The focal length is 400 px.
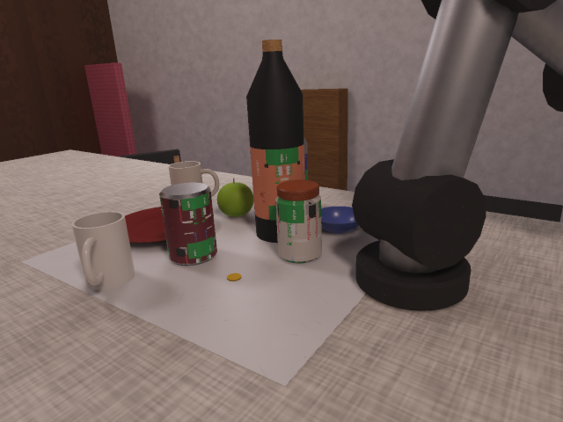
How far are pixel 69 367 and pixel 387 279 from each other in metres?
0.348

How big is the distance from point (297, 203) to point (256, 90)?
0.183 meters

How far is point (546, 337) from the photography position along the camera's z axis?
1.324 ft

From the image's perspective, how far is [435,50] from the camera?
0.431m

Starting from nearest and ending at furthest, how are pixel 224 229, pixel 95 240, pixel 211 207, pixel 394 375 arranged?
1. pixel 394 375
2. pixel 95 240
3. pixel 211 207
4. pixel 224 229

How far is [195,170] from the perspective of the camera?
0.823 m

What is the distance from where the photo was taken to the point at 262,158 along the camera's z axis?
2.017ft

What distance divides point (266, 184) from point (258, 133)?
8.0cm

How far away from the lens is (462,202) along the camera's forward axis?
0.431 m

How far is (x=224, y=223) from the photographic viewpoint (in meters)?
0.751

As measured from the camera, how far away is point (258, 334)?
429 millimetres

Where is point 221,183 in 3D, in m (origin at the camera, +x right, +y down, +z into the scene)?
(-0.157, -0.072, 1.035)

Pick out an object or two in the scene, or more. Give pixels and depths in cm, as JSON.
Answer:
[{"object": "bowl", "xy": [338, 217], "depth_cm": 72.6}, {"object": "bottle", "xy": [274, 134], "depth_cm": 59.7}, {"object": "jar", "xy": [299, 221], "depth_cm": 55.4}, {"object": "mug", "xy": [104, 250], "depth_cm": 51.8}]

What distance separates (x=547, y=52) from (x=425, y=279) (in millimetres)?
290

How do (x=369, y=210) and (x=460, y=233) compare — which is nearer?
(x=460, y=233)

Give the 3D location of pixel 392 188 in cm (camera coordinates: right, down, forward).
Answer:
(12.7, -2.6, 45.5)

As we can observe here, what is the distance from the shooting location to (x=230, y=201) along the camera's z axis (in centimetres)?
74.7

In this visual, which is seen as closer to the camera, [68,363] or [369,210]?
[68,363]
